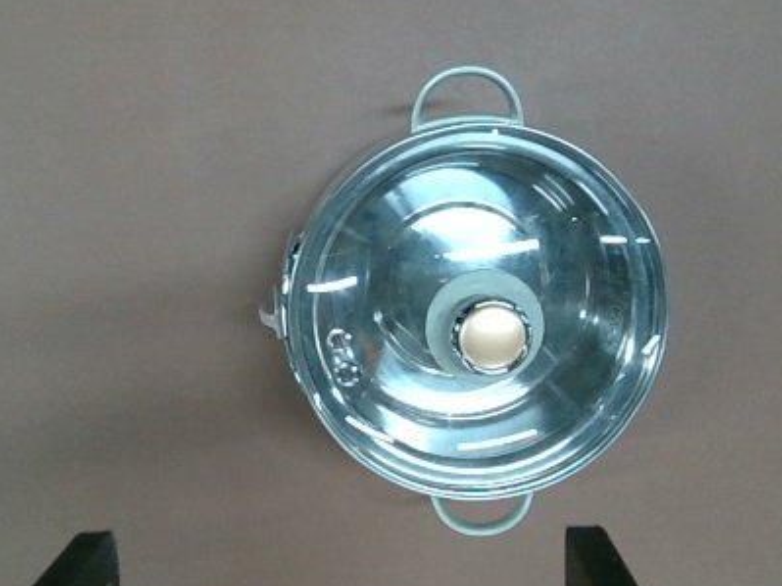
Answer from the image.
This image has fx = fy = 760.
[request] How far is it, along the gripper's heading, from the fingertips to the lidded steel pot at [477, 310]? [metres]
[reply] 0.277
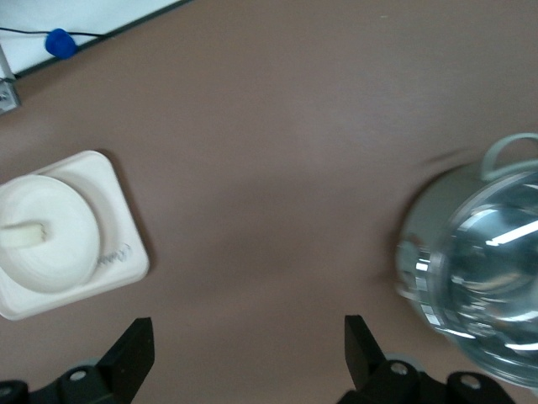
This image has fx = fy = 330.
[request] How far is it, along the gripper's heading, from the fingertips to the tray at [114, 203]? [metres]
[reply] 0.364
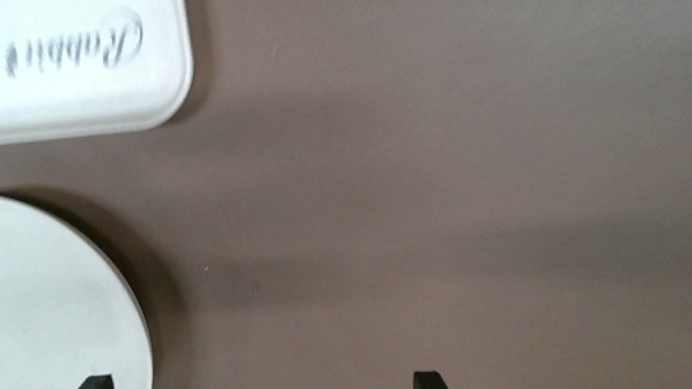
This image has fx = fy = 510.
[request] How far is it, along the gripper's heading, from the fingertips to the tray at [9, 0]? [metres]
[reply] 0.140
